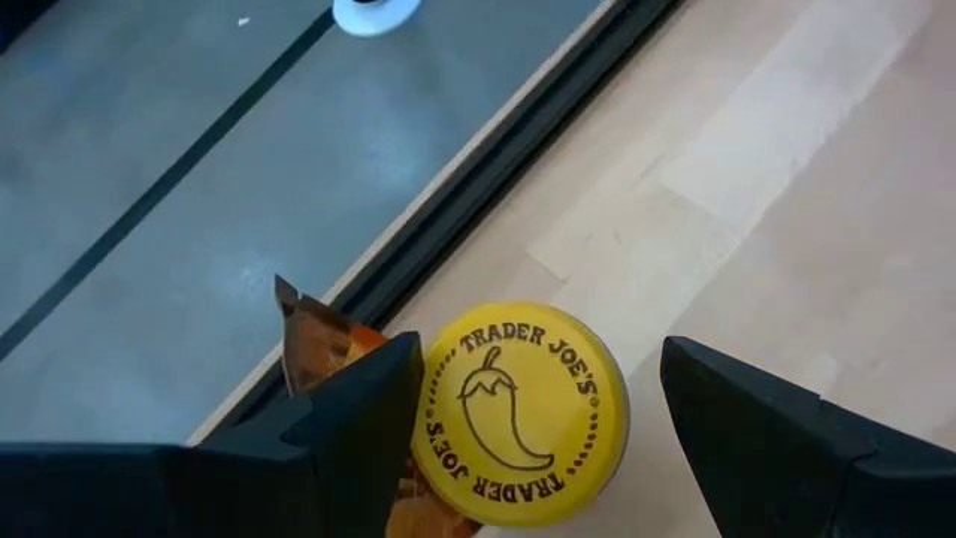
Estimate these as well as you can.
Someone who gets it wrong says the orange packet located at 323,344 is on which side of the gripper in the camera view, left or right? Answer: right
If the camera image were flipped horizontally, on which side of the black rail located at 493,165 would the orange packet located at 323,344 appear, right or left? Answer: right
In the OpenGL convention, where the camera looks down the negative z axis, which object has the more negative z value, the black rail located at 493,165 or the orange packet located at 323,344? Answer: the black rail
